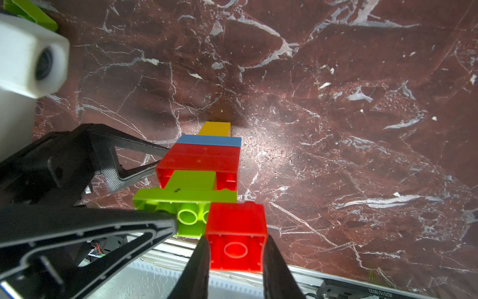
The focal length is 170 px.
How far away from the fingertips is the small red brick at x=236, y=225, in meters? 0.014
